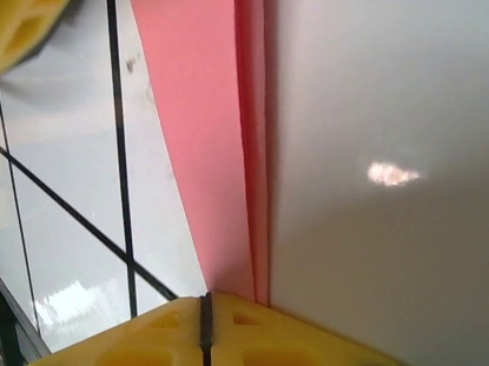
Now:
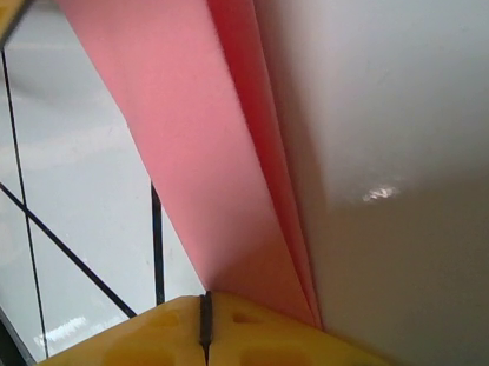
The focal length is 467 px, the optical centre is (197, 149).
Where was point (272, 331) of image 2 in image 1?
on the gripper
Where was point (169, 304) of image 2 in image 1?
on the gripper
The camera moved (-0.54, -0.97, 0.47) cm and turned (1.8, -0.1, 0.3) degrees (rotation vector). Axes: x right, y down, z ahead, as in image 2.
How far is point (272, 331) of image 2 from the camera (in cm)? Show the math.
Match in image 1: it moves with the camera, so can't triangulate
Depth ~ 7.3 cm
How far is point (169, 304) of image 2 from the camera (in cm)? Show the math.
Match in image 1: it moves with the camera, so can't triangulate
Depth ~ 8.5 cm
